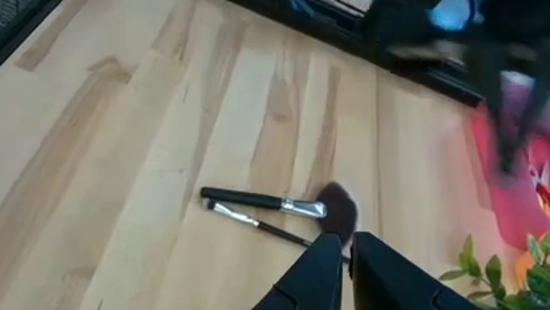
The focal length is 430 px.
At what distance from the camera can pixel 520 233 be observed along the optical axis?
47.0cm

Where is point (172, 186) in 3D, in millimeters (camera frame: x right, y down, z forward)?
(-87, 28, 379)

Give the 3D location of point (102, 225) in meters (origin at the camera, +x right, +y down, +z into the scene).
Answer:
(-0.129, 0.054, 0.336)

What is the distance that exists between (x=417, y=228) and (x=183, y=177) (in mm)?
247

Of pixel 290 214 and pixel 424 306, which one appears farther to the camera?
pixel 290 214

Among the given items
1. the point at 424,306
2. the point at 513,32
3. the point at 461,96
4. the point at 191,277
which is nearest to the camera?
the point at 424,306

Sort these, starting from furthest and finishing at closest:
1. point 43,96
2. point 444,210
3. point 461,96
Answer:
point 461,96
point 444,210
point 43,96

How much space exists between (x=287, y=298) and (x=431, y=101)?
23.75 inches

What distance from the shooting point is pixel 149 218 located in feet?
1.157

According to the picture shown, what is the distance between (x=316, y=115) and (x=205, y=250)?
0.225 meters

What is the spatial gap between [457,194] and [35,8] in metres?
0.497

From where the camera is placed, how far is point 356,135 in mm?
510

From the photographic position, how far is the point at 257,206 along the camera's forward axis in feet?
1.295

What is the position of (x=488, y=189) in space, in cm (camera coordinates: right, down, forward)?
(27.6, 4.4, 53.7)

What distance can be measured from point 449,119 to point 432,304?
0.595 meters

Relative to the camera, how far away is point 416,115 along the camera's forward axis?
0.584 m

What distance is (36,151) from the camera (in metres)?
0.357

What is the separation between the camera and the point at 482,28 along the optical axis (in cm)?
26.2

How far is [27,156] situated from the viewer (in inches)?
13.85

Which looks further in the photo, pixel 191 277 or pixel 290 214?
pixel 290 214

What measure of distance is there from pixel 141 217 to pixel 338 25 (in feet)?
1.307

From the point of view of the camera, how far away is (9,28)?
1.403 feet
